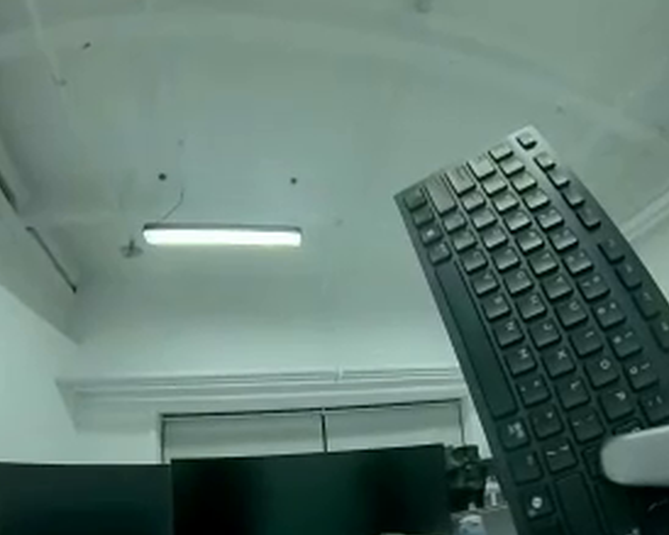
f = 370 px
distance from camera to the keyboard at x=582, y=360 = 0.16 m
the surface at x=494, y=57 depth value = 2.27 m
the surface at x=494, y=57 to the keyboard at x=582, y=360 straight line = 2.74 m
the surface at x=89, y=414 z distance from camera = 3.26 m
